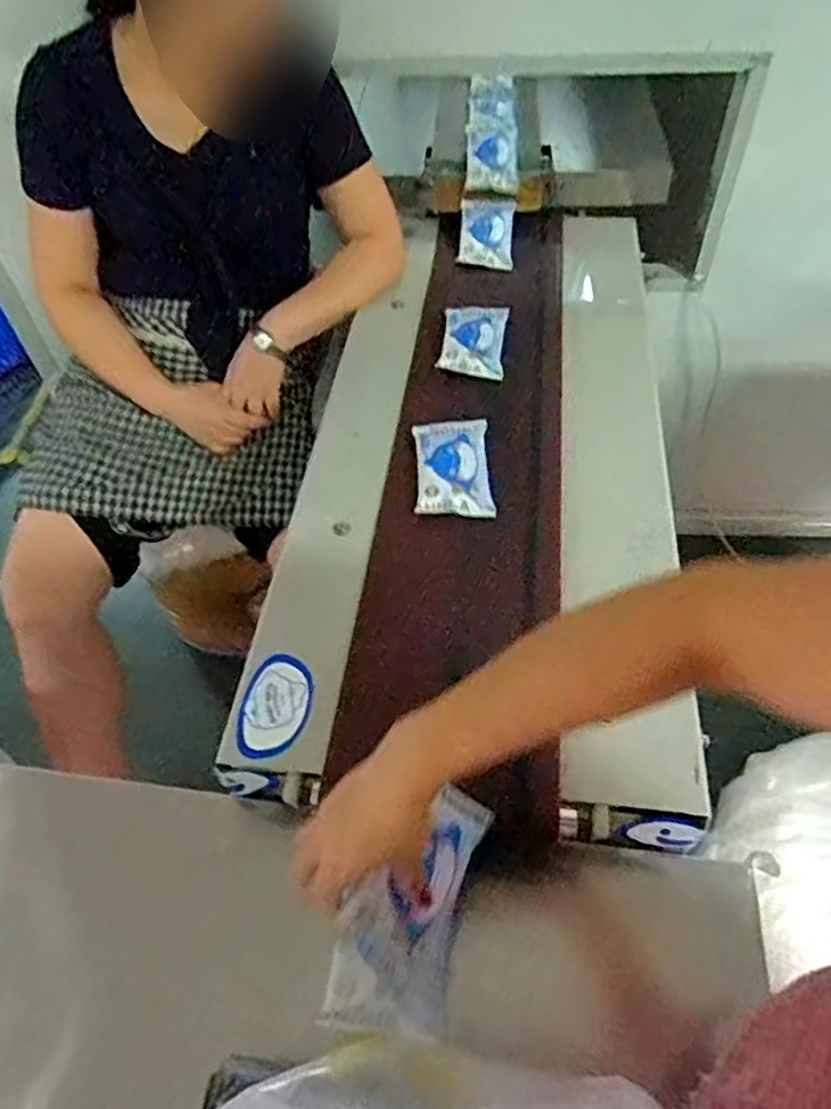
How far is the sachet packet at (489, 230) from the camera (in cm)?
103.7
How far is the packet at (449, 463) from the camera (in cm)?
78.9
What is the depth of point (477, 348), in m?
0.91
